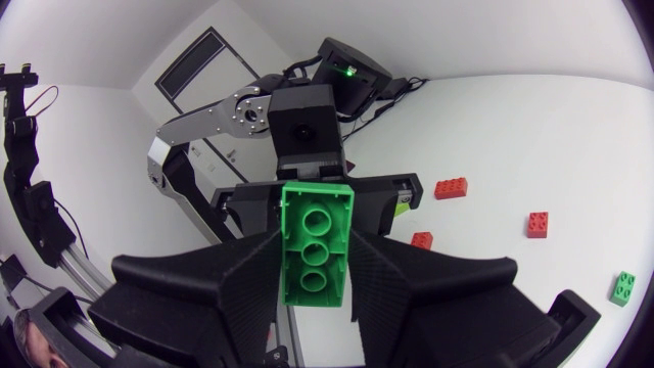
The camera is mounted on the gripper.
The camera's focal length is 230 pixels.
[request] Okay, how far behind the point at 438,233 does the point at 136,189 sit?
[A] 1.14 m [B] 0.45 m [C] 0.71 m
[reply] A
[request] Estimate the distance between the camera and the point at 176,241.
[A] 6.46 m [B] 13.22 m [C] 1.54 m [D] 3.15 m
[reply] C
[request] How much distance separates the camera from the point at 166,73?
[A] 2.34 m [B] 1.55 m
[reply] A
